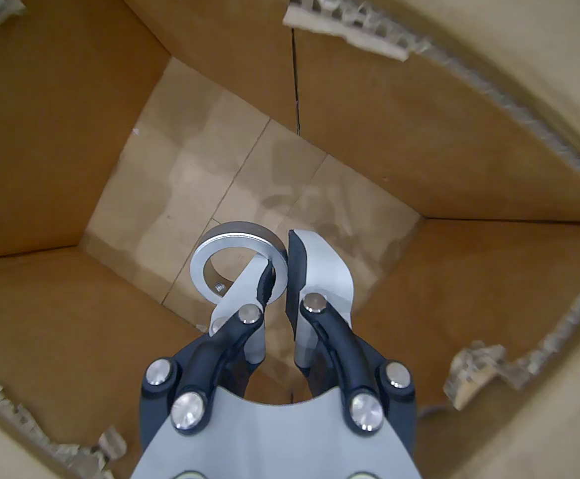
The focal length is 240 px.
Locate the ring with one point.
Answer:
[197,272]

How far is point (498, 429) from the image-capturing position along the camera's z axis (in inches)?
3.37

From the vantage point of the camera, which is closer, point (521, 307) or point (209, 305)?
point (521, 307)

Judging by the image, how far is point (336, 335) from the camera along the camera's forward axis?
0.246 feet

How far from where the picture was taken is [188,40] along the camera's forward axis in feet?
0.534

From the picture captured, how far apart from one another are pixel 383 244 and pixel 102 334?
0.260m

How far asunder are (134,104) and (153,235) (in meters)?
0.124

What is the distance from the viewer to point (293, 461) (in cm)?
5.3

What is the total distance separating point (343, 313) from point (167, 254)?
22.1 centimetres

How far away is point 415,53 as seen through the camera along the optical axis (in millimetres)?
67

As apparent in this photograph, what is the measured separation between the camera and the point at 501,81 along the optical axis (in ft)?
0.207

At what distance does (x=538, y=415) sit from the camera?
8.0 centimetres

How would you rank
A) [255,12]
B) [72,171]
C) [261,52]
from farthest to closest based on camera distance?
[72,171], [261,52], [255,12]

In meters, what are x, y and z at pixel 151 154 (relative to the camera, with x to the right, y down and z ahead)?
(-0.138, -0.084, 0.237)

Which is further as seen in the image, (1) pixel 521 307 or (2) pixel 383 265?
(2) pixel 383 265

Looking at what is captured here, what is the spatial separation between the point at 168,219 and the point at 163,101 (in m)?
0.117

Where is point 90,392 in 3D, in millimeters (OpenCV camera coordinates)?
(-133, 102, 157)

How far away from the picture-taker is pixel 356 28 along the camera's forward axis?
69mm
